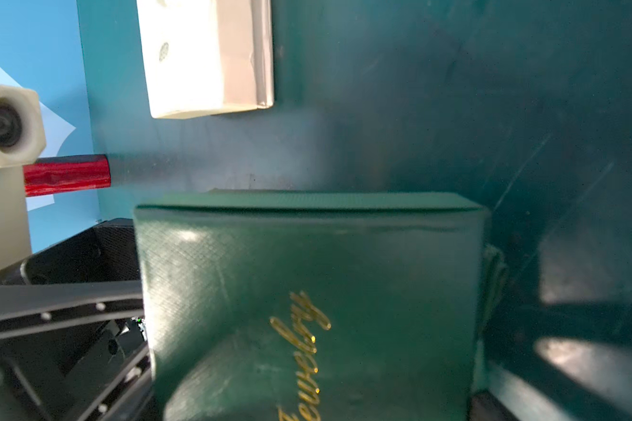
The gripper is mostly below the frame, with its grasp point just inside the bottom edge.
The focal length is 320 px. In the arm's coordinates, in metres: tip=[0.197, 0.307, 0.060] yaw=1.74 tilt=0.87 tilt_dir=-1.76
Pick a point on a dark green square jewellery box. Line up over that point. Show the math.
Dark green square jewellery box: at (291, 291)
Going straight down, the gripper lands at: (318, 405)
Gap right in the picture ≈ 0.006 m, ignoring height (the point only appears left of the landing spot because of the viewpoint)
Gap up in the picture ≈ 0.040 m
Picture right, in the arm's axes = (cos(yaw), sin(yaw)) = (cos(1.74), sin(1.74)) = (-0.168, 0.986)
Picture up, in the arm's axes = (-sin(yaw), cos(yaw)) = (-0.986, -0.168)
Move = gap right * picture right + gap up * picture up = 0.006 * (-0.168, 0.986) + 0.040 * (-0.986, -0.168) = (-0.040, -0.001) m
New position = tip + move = (0.197, 0.307) + (-0.040, -0.001) = (0.157, 0.306) m
Distance to move = sqrt((-0.040)^2 + (-0.001)^2) = 0.040 m
Lined up before the move (within 0.02 m)? 0.040 >= 0.02, so no
